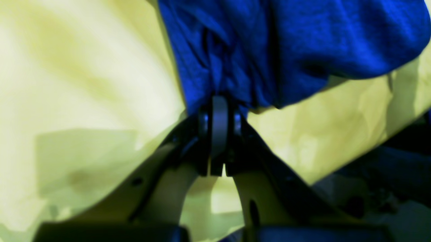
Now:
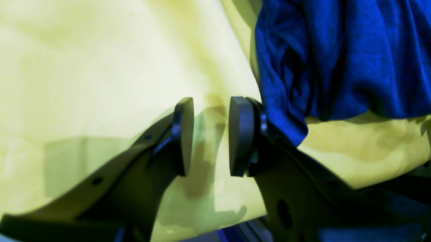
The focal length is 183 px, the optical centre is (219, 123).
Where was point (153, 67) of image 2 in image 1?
[20, 91]
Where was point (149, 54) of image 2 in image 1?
[8, 74]
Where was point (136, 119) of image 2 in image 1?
[17, 167]
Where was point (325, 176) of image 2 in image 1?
on the gripper
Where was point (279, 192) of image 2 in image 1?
on the gripper
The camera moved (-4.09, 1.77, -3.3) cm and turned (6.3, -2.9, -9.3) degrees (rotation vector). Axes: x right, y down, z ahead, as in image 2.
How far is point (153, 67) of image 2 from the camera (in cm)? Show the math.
Same point in image 1: (20, 91)
Lens distortion: too large to triangulate
Estimated depth ≈ 12.2 cm
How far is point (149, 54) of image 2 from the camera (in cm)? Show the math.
Same point in image 1: (8, 74)
Lens distortion: too large to triangulate
Estimated depth ≈ 12.1 cm
